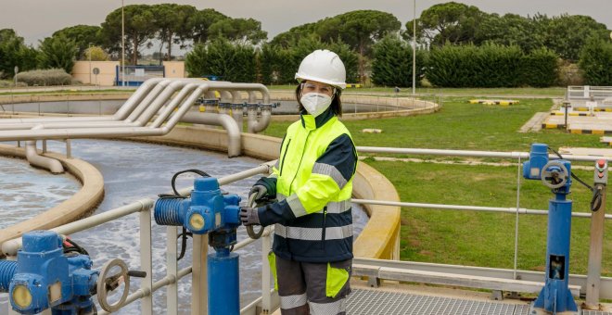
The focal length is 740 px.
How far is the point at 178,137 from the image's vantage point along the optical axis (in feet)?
57.4

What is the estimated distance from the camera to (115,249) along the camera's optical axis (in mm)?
8023

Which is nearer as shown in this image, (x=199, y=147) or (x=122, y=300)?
(x=122, y=300)

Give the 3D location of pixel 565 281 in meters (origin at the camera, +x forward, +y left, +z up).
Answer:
(4.51, -1.58, -0.76)

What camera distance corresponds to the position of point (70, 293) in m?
2.33

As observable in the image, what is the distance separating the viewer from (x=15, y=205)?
405 inches

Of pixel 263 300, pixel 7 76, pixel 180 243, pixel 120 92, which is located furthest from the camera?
pixel 7 76

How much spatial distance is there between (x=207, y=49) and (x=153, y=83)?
1330 inches

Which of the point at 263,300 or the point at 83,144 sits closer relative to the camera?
the point at 263,300

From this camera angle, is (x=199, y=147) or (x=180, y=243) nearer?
(x=180, y=243)

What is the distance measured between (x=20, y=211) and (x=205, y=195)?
7.48 m

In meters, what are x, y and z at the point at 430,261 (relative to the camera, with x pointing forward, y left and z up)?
(6.79, -1.15, -0.96)

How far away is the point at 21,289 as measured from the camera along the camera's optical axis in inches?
86.0

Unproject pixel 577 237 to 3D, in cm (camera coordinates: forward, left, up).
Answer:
(745, -273, -81)

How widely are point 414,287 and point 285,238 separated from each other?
1.99 metres

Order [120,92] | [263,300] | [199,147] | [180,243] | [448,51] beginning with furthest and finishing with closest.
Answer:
1. [448,51]
2. [120,92]
3. [199,147]
4. [180,243]
5. [263,300]

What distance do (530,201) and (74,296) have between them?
298 inches

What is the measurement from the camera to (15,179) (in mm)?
12539

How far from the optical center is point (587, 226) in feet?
26.2

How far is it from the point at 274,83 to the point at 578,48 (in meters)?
28.2

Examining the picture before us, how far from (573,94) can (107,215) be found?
29944 millimetres

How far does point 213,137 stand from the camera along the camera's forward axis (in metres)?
16.3

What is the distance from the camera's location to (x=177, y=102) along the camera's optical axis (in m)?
14.4
